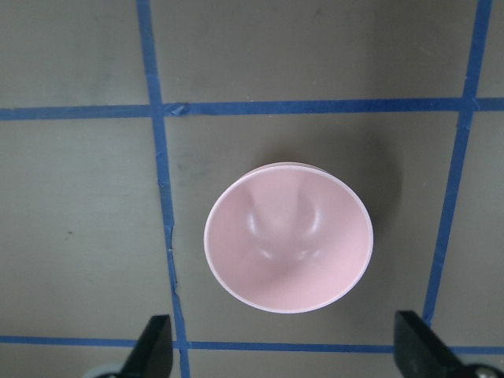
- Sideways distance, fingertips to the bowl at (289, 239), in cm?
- 1.6 centimeters to the right
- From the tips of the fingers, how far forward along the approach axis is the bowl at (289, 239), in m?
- 0.144 meters
